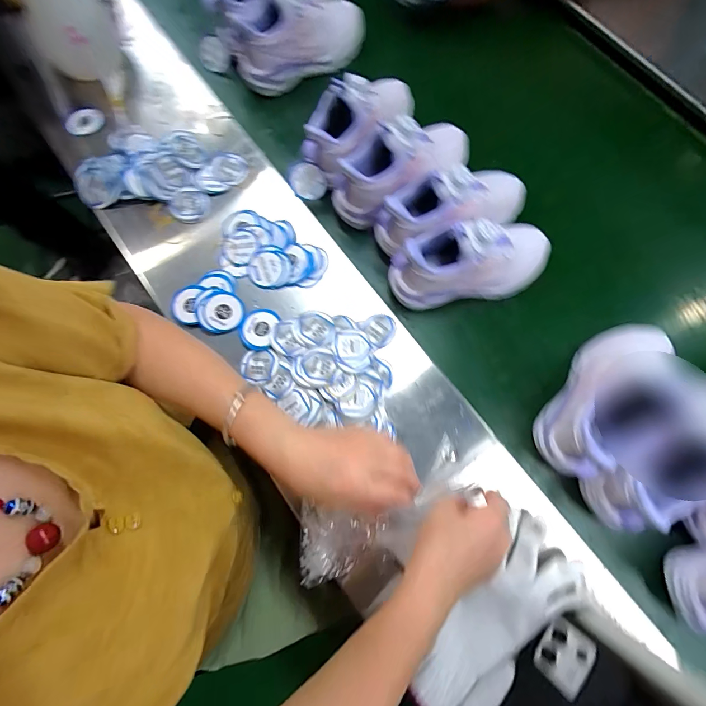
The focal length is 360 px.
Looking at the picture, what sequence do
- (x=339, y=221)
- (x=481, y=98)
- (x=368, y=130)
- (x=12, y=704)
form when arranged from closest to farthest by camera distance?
1. (x=12, y=704)
2. (x=368, y=130)
3. (x=339, y=221)
4. (x=481, y=98)

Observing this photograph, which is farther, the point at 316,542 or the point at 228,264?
the point at 228,264

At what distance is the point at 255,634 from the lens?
512mm

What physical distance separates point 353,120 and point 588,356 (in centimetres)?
41.5

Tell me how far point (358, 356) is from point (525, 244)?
26.0 centimetres

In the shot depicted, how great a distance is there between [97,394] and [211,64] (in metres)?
0.567

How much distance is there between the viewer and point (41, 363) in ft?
0.805

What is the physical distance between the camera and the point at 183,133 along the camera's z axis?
1.625 ft

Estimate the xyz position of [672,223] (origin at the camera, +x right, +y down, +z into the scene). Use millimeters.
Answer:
(457, -185, 513)

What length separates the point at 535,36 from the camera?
0.614 metres

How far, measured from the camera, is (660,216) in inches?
20.14

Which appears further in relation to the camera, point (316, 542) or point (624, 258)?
point (624, 258)

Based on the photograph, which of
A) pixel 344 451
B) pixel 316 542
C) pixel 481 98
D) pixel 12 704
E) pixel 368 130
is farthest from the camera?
pixel 481 98

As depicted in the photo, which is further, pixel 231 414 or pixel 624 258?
pixel 624 258

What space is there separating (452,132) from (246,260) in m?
0.341

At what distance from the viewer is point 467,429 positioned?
1.404 ft

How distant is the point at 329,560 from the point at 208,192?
480 mm

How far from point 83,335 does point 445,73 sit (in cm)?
77.8

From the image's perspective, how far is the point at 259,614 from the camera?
0.510 metres

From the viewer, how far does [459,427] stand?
428 millimetres

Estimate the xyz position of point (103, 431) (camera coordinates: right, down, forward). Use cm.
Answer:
(-17.5, 5.5, 25.1)

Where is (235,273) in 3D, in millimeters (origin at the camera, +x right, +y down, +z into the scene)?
(-153, -104, 467)

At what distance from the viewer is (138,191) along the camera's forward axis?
47.3 centimetres
